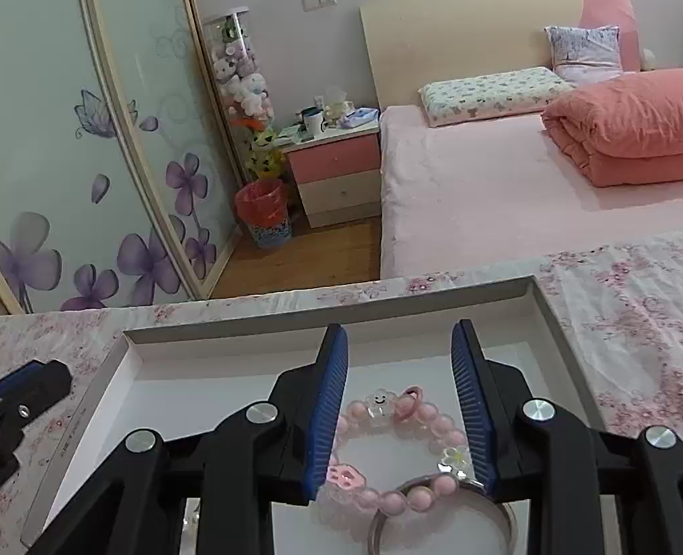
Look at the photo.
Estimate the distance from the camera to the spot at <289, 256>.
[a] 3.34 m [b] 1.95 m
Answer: [b]
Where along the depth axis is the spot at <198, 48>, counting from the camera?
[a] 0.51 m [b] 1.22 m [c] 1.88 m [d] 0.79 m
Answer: [c]
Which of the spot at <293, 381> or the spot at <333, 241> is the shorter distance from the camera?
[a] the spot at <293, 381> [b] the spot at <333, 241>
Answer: [a]
